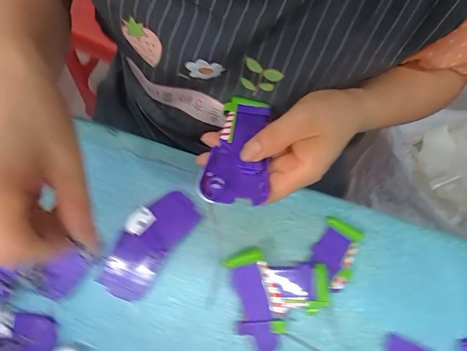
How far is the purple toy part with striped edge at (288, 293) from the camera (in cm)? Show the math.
Edge pixels: (262, 285), (329, 286)
True size ≈ 6.1 cm
Apparent size = sqrt((329 - 262)^2 + (286 - 285)^2) = 67 px
Focal length ≈ 320 px
Distance from the camera = focal length * true size / apparent size = 320 * 6.1 / 67 = 29.1 cm
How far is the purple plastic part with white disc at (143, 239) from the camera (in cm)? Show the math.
Edge pixels: (184, 194), (110, 294)
True size ≈ 12.1 cm
Apparent size = sqrt((184 - 110)^2 + (294 - 194)^2) = 124 px
Distance from the camera = focal length * true size / apparent size = 320 * 12.1 / 124 = 31.2 cm
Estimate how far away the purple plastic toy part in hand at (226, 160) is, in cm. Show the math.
Edge pixels: (234, 96), (229, 204)
True size ≈ 9.1 cm
Apparent size = sqrt((234 - 229)^2 + (204 - 96)^2) = 108 px
Distance from the camera = focal length * true size / apparent size = 320 * 9.1 / 108 = 27.0 cm
